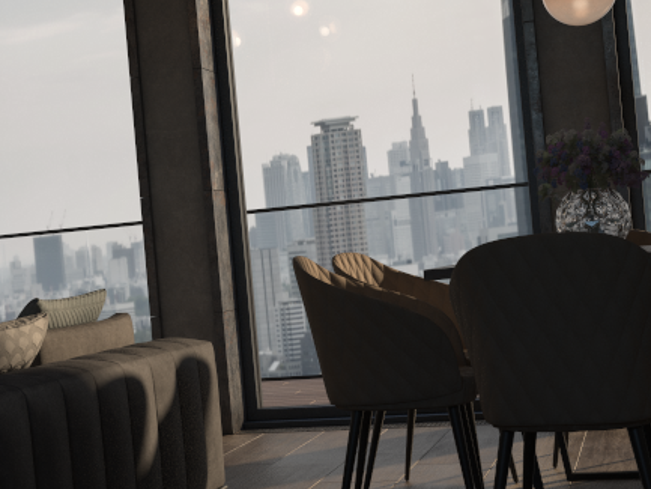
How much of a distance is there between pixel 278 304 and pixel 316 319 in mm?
2920

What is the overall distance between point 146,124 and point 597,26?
2174 millimetres

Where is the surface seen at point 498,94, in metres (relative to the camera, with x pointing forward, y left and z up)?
(6.49, -0.81, 0.71)

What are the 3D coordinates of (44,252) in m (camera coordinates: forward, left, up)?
(7.03, 1.51, -0.04)

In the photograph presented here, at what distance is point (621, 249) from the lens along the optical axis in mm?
3019

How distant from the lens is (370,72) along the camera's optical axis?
21.7 feet

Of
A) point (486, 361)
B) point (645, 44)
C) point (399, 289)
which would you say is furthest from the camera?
point (645, 44)

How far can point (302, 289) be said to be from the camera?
3843mm

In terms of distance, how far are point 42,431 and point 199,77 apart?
3.61 m

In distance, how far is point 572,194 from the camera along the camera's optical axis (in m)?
4.14

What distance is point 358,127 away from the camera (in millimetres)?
6641

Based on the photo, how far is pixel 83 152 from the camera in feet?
22.9

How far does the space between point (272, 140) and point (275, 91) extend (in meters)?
0.25

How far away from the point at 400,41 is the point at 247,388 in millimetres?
1886

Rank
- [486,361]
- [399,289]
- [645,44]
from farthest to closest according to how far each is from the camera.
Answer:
[645,44]
[399,289]
[486,361]

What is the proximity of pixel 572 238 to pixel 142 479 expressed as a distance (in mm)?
1442

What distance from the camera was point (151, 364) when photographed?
3.93 metres

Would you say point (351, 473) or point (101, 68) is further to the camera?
point (101, 68)

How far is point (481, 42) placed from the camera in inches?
256

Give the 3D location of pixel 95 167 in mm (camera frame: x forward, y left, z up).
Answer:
(6961, 1217, 408)

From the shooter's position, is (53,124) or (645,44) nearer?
(645,44)

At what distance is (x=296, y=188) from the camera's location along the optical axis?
6.72 meters

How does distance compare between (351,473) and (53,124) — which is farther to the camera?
(53,124)
